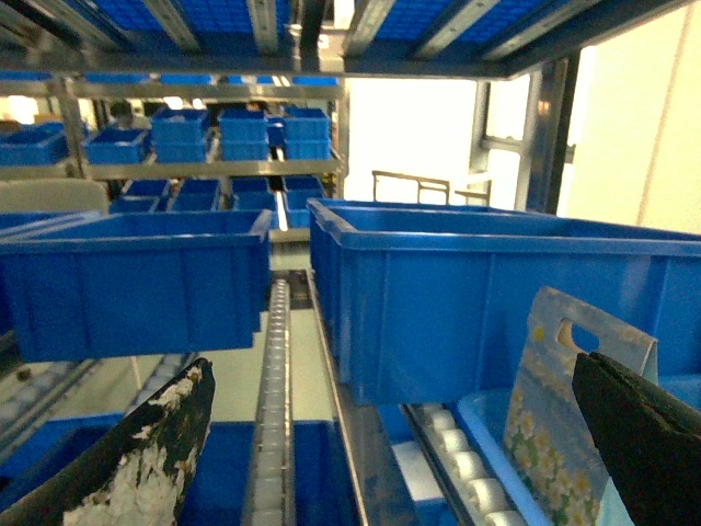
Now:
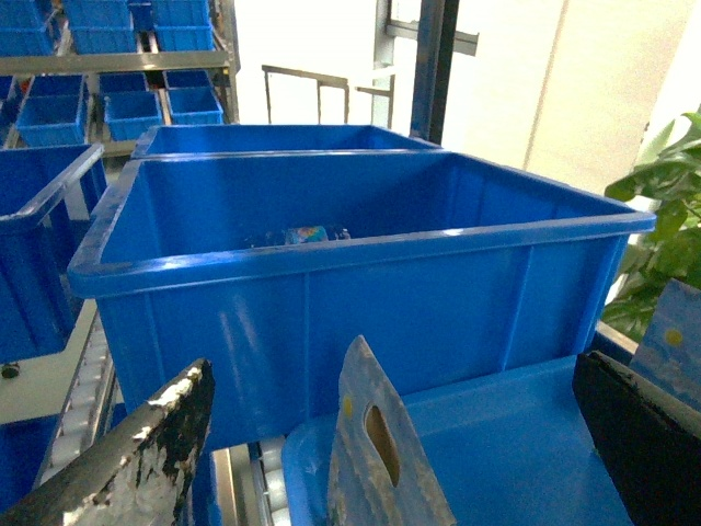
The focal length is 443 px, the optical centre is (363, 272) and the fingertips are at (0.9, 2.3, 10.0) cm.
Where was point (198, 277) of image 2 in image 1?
[423, 245]
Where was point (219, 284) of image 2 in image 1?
[435, 252]
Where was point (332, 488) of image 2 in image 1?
[513, 419]
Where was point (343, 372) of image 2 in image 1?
[529, 316]
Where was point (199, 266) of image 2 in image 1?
[425, 236]
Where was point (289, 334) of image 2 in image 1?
[474, 303]
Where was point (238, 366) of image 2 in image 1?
[434, 325]
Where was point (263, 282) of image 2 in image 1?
[463, 256]
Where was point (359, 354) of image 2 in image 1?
[548, 294]
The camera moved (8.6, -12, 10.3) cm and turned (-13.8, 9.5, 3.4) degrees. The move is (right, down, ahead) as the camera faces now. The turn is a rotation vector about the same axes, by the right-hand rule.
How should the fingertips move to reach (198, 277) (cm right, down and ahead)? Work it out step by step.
In image 1: (423, 245)
Lens distortion: small
Without the rotation = (423, 245) rotated by (13.8, -9.5, -3.4) degrees = (345, 133)
Disparity in x = 345 - 198 = 147 px
Pixels from centre = 345 - 363 = -18 px
Depth = (focal length * move right - pixels from centre * move ahead) / disparity = (443 * 8.6 - (-18) * 10.3) / 147 = (3809.8 - (-185.4)) / 147 = 3995.2 / 147 = 27.2 cm
Right of the camera = (x - centre x) * depth / focal length = (198 - 363) * 27.2 / 443 = -10.1 cm
Down from the camera = (y - centre y) * depth / focal length = (277 - 272) * 27.2 / 443 = 0.3 cm
From the fingertips = (right, down, depth) - fingertips = (-10.1, 0.3, 27.2) - (0.9, 2.3, 10.0) = (-11.0, -2.0, 17.2) cm
Is that point where the fingertips would close? no
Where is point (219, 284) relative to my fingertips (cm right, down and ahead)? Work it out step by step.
In image 1: (435, 252)
Lens distortion: small
Without the rotation = (435, 252) rotated by (13.8, -9.5, -3.4) degrees = (357, 140)
Disparity in y = 140 - 284 = -144 px
Pixels from centre = 140 - 272 = -132 px
Depth = (focal length * move down - pixels from centre * move ahead) / disparity = (443 * (-12) - (-132) * 10.3) / (-144) = (-5316 - (-1359.6)) / (-144) = -3956.4 / (-144) = 27.5 cm
Right of the camera = (x - centre x) * depth / focal length = (219 - 363) * 27.5 / 443 = -8.9 cm
Down from the camera = (y - centre y) * depth / focal length = (284 - 272) * 27.5 / 443 = 0.7 cm
From the fingertips = (right, down, depth) - fingertips = (-8.9, 0.7, 27.5) - (0.9, 2.3, 10.0) = (-9.8, -1.6, 17.5) cm
Is that point where the fingertips would close? no
